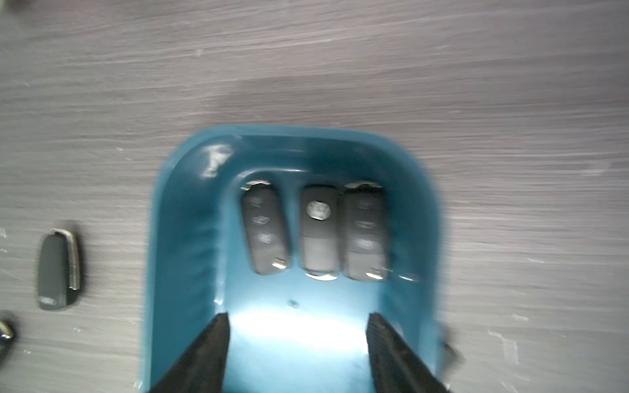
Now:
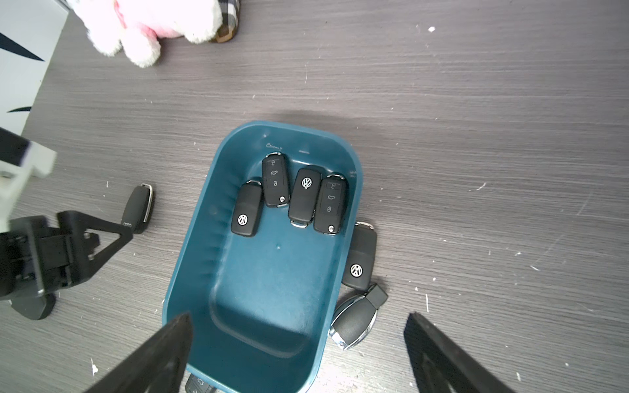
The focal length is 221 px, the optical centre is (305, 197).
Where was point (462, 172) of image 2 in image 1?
[566, 148]
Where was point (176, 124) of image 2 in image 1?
[80, 121]
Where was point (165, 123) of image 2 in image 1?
[62, 120]
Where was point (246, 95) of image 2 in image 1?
[185, 52]
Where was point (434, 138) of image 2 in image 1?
[518, 94]
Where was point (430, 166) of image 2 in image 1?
[513, 145]
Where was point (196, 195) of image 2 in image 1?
[145, 233]
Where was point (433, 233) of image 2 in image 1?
[520, 252]
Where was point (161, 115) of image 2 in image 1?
[51, 107]
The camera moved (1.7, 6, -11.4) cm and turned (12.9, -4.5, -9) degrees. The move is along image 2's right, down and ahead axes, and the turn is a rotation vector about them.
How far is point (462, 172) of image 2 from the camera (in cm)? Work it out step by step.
Same point in image 1: (566, 148)
Lens distortion: small
With the camera's turn undone = (566, 148) rotated by (-12.9, 4.5, 9) degrees = (612, 243)
Parallax in x = 612 - 462 = 150 px
Pixels from centre = 612 - 305 = 307 px
Depth = (focal length × move right - pixels from centre × move ahead) / parallax = (221 × 1.7 - 307 × (-11.4)) / 150 = (375.7 - (-3499.8)) / 150 = 3875.5 / 150 = 25.8 cm
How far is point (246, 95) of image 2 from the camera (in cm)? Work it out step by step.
Same point in image 1: (185, 52)
Lens distortion: small, but non-square pixels can throw off triangulation
Depth ≈ 34.4 cm
